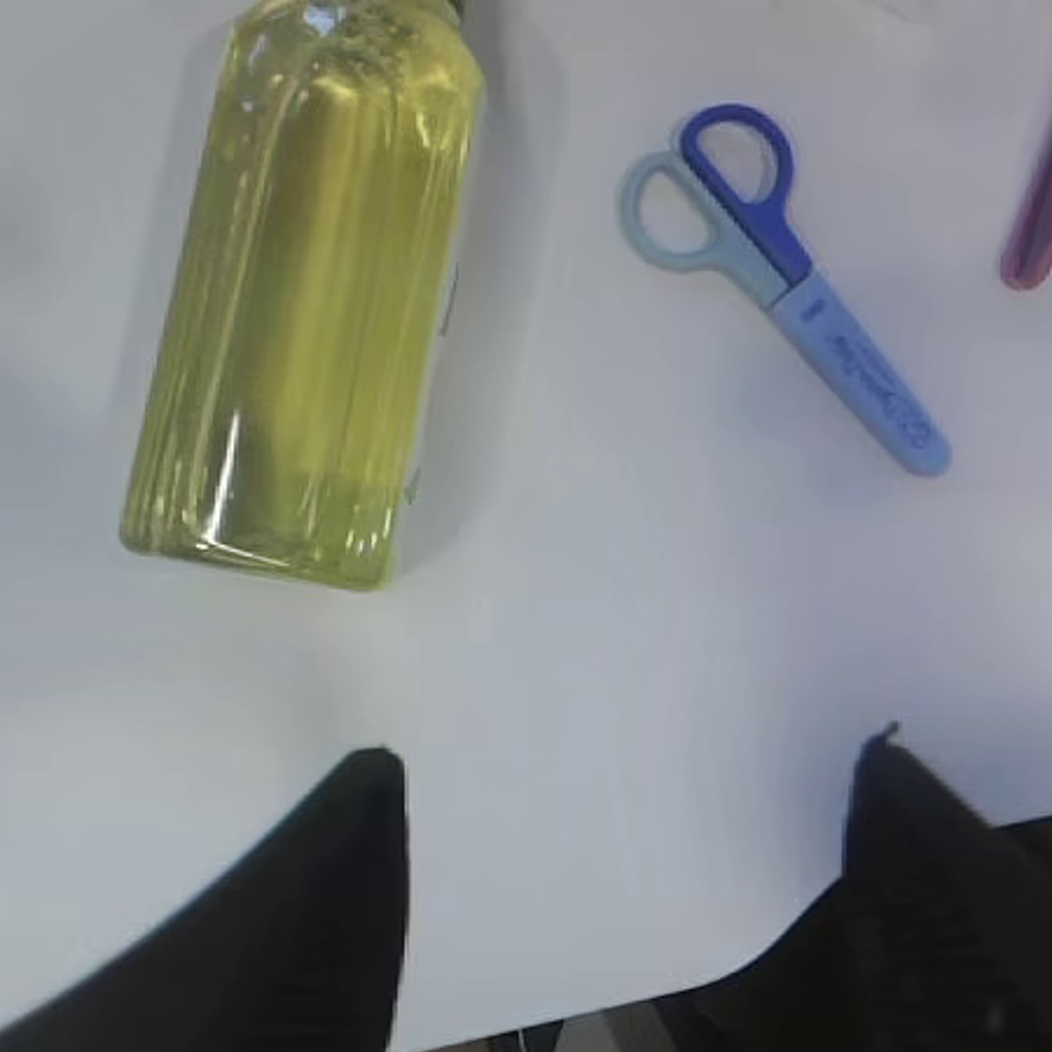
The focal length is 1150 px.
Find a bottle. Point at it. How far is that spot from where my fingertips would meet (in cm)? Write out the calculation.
Where the fingertips would meet: pixel (630, 825), depth ≈ 12.0 cm
Bottle: pixel (316, 291), depth ≈ 25.7 cm
Ahead = object depth − fingertip depth = 25.7 − 12.0 = 13.7 cm
Right of the fingertips ≈ -6.7 cm
Down from the fingertips ≈ -8.3 cm
Distance = √(ahead² + right² + down²) = √(13.7² + (-6.7)² + (-8.3)²) = 17.4 cm
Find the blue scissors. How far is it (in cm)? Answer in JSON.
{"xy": [784, 281], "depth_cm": 32.4}
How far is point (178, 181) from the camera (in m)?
0.31
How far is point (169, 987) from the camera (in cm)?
7.6
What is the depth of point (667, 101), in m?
0.33
